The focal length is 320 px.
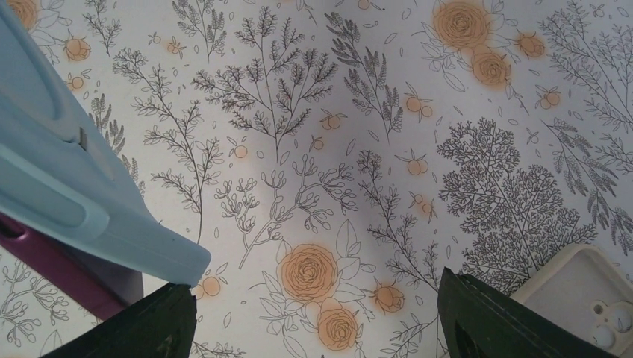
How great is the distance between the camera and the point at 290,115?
23.2cm

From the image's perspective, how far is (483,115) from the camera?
0.776 feet

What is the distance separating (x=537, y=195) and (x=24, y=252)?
0.274m

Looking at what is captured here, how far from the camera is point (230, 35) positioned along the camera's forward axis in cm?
24.0

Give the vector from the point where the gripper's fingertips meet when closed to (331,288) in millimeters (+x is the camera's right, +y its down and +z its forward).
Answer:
(7, 37, 120)

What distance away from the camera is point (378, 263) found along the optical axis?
0.716ft

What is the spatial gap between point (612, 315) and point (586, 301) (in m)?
0.020

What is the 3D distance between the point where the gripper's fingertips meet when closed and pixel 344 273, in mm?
126

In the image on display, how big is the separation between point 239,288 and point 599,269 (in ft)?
0.803

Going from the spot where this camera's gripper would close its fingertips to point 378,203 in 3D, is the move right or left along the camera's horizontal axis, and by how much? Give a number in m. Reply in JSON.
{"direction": "right", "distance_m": 0.040}

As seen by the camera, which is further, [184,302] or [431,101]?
[431,101]

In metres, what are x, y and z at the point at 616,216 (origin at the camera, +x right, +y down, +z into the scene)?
(0.215, 0.025, 0.228)

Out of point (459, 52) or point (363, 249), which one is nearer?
point (363, 249)

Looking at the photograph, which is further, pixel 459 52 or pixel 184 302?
pixel 459 52

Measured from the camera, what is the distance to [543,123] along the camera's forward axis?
237mm

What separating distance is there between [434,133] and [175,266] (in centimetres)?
20.0

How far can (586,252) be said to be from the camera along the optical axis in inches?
8.59

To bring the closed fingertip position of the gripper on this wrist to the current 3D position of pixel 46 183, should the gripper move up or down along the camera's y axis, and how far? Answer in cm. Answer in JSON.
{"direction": "up", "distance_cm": 3.4}

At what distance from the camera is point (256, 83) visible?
23.5 centimetres

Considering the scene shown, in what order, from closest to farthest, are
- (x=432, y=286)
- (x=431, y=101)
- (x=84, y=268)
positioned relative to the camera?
(x=84, y=268) → (x=432, y=286) → (x=431, y=101)

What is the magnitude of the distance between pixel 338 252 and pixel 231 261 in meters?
0.072

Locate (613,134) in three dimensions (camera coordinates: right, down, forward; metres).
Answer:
(0.221, -0.035, 0.238)

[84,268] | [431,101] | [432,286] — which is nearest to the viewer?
[84,268]

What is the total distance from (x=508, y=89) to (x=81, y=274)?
0.276m

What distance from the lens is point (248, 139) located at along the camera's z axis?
22.8 cm

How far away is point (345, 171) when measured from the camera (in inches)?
8.94

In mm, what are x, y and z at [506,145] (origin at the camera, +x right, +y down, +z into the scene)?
(138, -27, 234)
